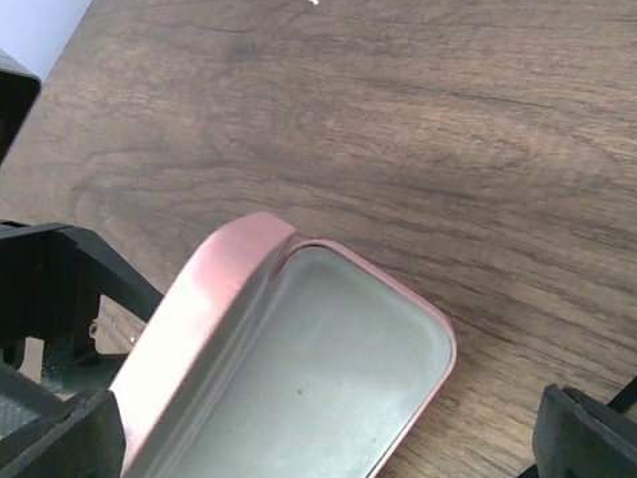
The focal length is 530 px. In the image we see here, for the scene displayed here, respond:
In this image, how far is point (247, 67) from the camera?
1.192ft

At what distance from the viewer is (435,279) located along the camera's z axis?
220 mm

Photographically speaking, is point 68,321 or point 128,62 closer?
point 68,321

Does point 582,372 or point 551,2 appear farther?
point 551,2

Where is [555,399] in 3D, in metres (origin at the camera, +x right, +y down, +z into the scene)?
(0.041, 0.028, 0.091)

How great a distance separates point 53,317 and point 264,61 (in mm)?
222

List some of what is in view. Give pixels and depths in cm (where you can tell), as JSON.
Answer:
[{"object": "tabletop", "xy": [497, 109], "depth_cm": 23.4}, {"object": "pink case", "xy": [295, 405]}]

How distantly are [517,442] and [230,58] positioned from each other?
0.31 meters

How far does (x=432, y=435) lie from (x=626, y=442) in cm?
13.1

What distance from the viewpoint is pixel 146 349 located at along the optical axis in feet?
0.40

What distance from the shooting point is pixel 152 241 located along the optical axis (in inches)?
13.72

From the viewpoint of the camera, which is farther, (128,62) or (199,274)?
(128,62)

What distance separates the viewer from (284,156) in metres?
0.30

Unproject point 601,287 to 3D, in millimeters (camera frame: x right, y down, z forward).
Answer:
(99, 17, 182)

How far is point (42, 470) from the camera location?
76mm

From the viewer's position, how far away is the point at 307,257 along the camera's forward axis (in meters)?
0.16

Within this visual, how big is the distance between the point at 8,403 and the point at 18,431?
51 mm

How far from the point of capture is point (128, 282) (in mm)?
195
